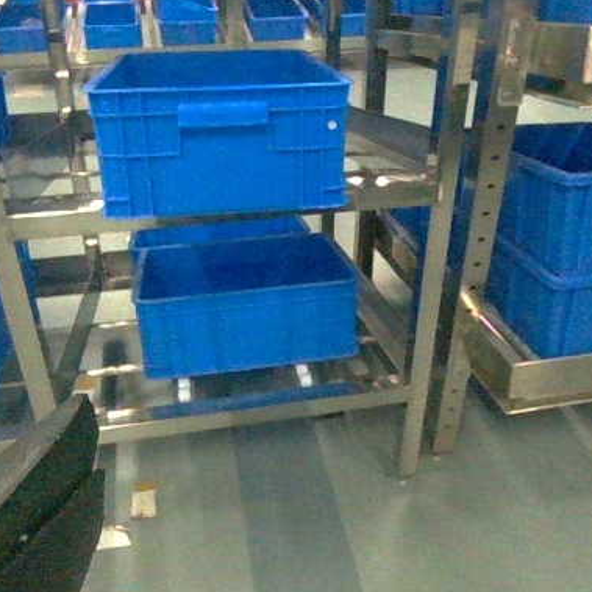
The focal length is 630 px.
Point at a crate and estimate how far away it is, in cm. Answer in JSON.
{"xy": [256, 302], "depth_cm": 116.1}
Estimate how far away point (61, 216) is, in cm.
86.4
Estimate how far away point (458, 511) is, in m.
1.243
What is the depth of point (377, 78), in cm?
156.1
